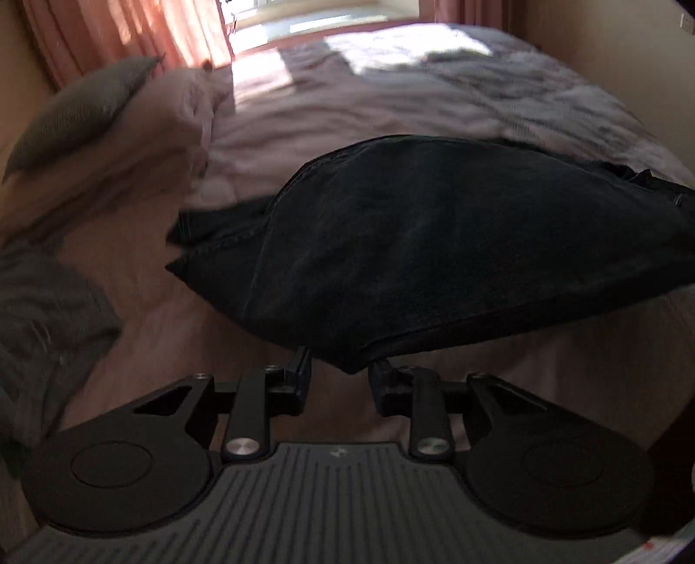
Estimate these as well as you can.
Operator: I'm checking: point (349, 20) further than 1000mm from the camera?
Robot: yes
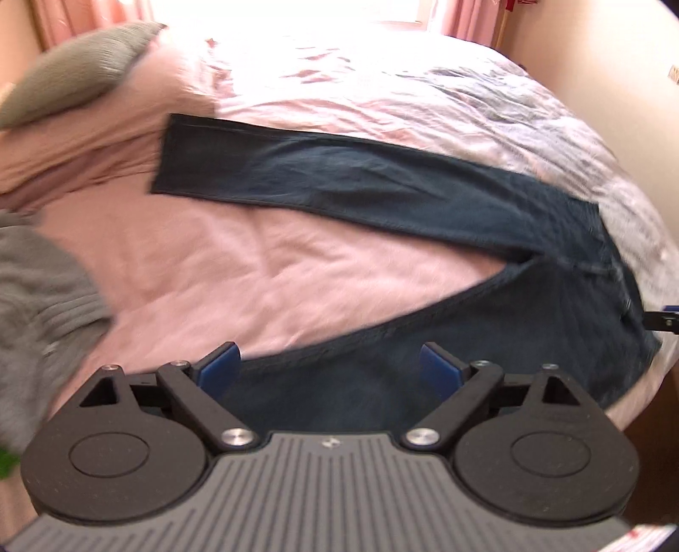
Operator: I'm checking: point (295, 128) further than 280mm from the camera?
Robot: yes
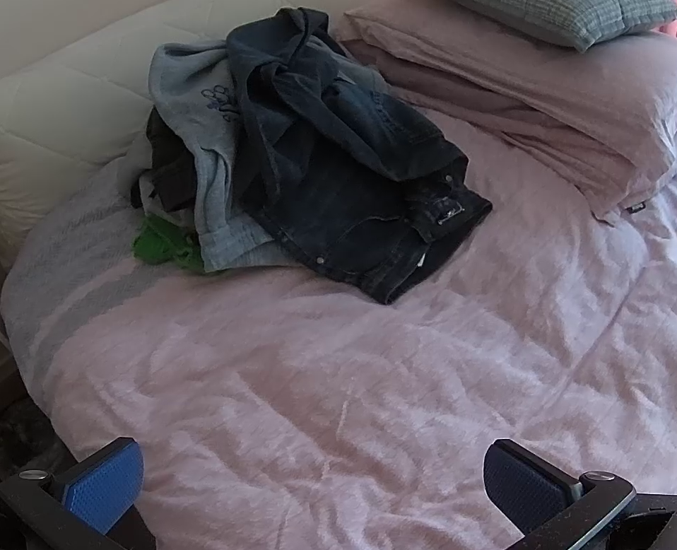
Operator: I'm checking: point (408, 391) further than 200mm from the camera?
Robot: yes
